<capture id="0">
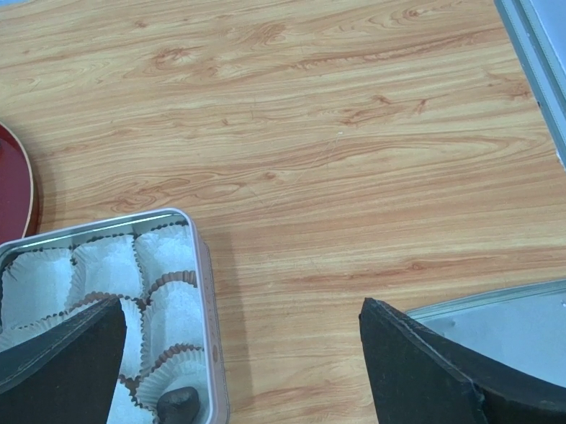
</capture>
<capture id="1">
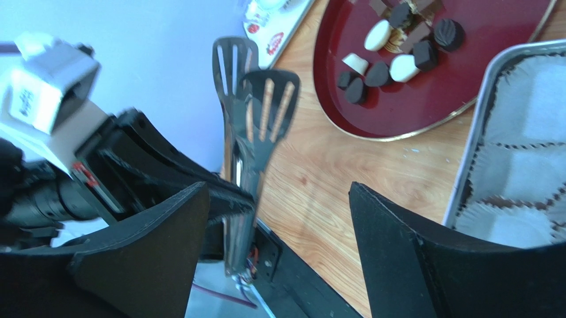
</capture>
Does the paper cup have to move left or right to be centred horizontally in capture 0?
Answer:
right
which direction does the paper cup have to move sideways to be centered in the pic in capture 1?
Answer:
left
